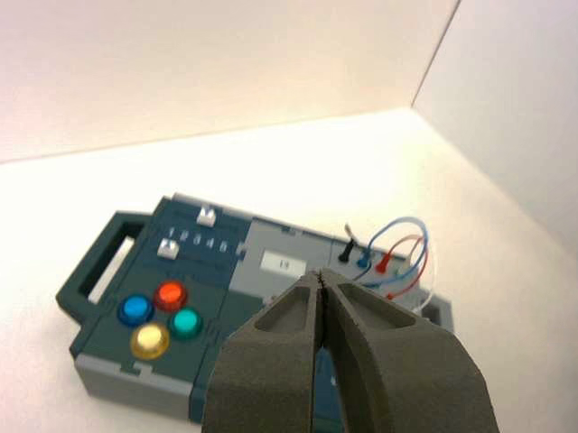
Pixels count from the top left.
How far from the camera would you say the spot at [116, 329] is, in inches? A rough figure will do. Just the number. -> 14
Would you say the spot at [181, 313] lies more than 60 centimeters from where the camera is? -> Nope
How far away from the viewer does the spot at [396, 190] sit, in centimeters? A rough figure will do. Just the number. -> 70
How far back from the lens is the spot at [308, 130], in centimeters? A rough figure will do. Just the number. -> 78
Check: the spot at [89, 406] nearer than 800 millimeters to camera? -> Yep
